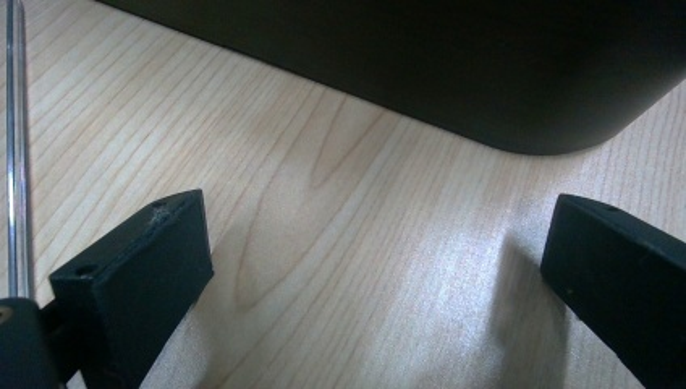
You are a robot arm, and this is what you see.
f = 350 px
What's the spatial distance between the point at (266, 34) and the point at (225, 289)?
A. 0.02m B. 0.08m C. 0.05m D. 0.03m
Answer: B.
Would you say the point at (549, 315) sits under 0.04m away from the camera?
A. No B. Yes
Answer: A.
Is the point at (254, 91) further away from the camera than the point at (52, 255)?
A. Yes B. No
Answer: A.
Is the point at (266, 34) or is the point at (597, 57) the farther one from the camera?
A. the point at (597, 57) B. the point at (266, 34)
Answer: B.
